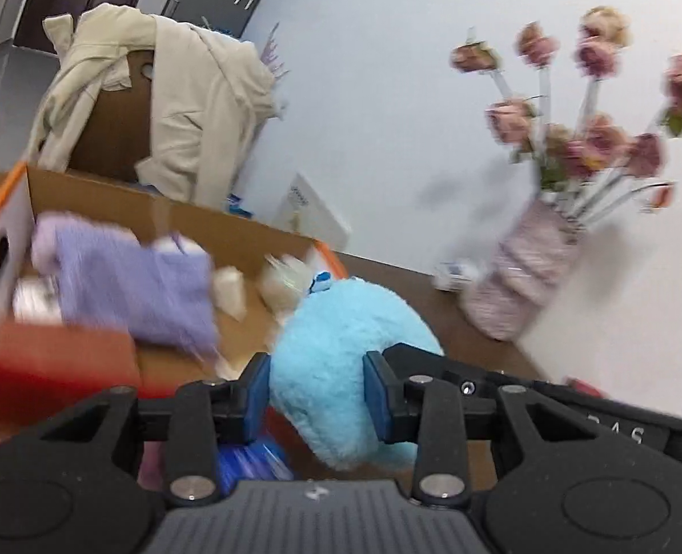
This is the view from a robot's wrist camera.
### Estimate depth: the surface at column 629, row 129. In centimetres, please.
Roughly 61.0 cm.

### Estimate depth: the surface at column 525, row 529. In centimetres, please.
Roughly 4.8 cm.

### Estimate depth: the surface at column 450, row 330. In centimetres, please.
Roughly 64.5 cm.

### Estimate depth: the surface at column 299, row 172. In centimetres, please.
Roughly 153.5 cm.

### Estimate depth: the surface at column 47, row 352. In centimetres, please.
Roughly 21.7 cm.

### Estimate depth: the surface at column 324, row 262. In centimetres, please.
Roughly 46.3 cm.

